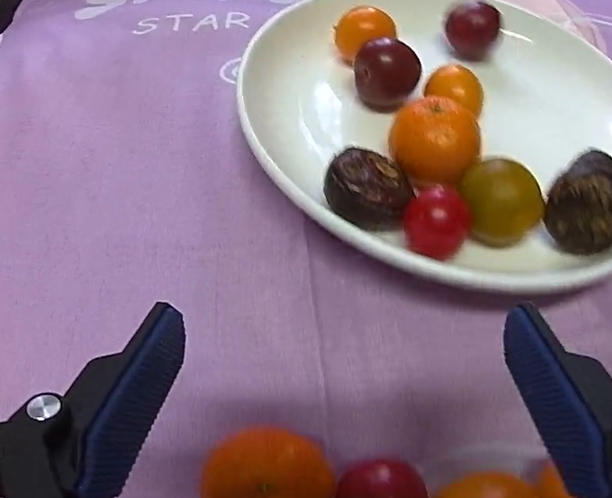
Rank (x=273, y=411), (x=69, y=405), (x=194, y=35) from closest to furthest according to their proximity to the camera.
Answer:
(x=69, y=405) < (x=273, y=411) < (x=194, y=35)

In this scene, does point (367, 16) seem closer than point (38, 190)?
No

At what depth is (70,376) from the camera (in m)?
0.179

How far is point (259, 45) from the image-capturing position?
25.3 cm

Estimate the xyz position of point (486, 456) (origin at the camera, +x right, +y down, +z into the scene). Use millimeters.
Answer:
(68, 82, 166)

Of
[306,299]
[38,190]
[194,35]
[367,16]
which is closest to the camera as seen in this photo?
[306,299]

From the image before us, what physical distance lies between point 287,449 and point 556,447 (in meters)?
0.086

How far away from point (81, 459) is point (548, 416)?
0.294ft

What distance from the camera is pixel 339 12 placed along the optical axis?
0.291 metres

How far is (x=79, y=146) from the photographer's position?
0.813 ft

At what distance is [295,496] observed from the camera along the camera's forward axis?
0.442 ft

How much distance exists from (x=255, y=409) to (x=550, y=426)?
11.7 cm

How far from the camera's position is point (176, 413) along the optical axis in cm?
17.5

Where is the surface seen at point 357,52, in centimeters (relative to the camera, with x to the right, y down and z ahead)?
(2.8, -10.9, 25.1)

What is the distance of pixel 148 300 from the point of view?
0.660 ft

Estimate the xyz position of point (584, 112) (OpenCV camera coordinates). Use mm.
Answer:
(182, -85, 267)

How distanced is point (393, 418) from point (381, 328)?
0.039 metres

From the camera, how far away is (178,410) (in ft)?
0.577

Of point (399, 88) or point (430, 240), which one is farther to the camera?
point (399, 88)

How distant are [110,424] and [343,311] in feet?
0.431

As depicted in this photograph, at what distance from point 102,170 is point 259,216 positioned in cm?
9.2

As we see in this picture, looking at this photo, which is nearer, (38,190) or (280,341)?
(280,341)

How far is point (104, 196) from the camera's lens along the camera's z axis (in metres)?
0.230
